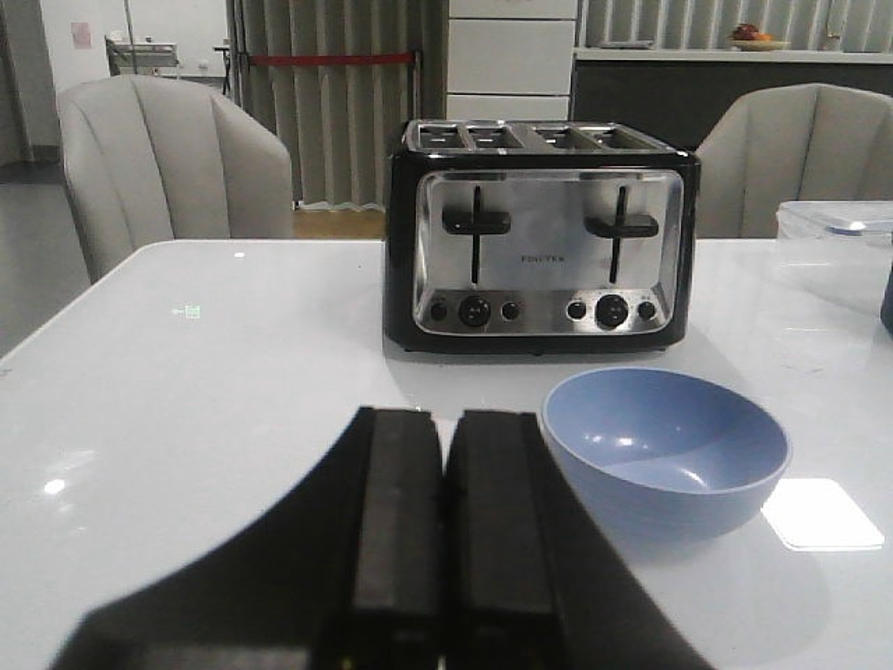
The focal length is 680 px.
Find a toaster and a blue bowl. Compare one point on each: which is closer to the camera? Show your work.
Toaster: at (542, 236), depth ~ 55.2 cm
Blue bowl: at (663, 451), depth ~ 44.2 cm
Depths: 44.2 < 55.2
Closer to the camera: blue bowl
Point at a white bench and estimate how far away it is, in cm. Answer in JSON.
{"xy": [208, 363], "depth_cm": 57.4}
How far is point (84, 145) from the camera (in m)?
1.311
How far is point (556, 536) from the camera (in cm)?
8.3
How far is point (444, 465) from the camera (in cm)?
10.1
